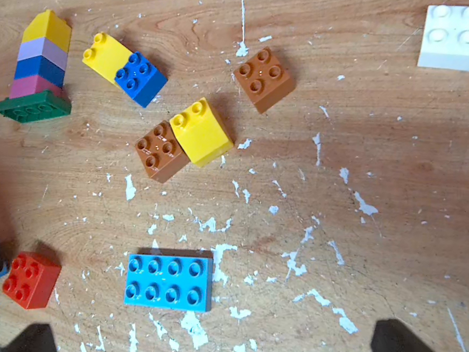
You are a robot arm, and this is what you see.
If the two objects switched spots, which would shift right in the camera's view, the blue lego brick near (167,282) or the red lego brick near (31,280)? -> the red lego brick
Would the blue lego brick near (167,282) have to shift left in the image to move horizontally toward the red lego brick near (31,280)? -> yes
